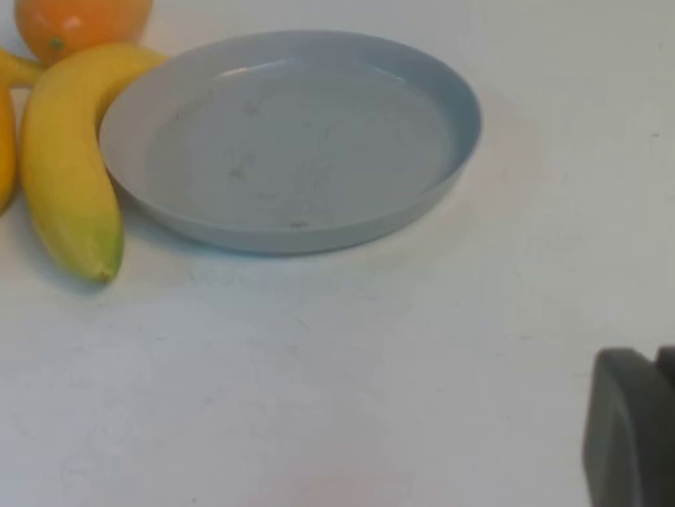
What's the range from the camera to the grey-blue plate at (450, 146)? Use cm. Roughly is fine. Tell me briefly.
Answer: The grey-blue plate at (450, 146) has a depth from the camera of 36 centimeters.
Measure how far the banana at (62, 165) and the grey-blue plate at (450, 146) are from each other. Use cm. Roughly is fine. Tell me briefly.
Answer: Between the banana at (62, 165) and the grey-blue plate at (450, 146), the distance is 17 centimeters.
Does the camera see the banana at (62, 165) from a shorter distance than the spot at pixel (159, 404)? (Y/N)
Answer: N
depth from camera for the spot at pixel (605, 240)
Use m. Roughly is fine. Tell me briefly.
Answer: From where the picture was taken, the spot at pixel (605, 240) is about 0.33 meters away.
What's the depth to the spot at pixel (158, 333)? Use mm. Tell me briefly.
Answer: The distance between the lens and the spot at pixel (158, 333) is 288 millimeters.
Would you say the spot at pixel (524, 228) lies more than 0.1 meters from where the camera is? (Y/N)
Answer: Y
